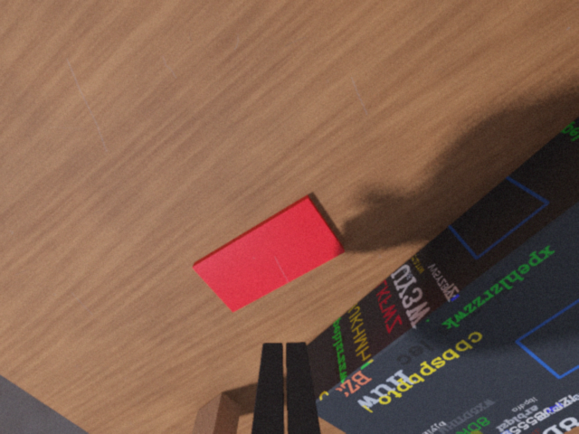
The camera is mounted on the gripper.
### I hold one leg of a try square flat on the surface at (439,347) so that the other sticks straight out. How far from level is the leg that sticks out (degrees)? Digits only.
90

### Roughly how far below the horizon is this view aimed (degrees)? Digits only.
65

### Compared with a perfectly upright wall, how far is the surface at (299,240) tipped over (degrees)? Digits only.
90

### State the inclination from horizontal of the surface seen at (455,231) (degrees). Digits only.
90

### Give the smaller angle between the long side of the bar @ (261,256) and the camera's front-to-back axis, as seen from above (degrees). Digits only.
55

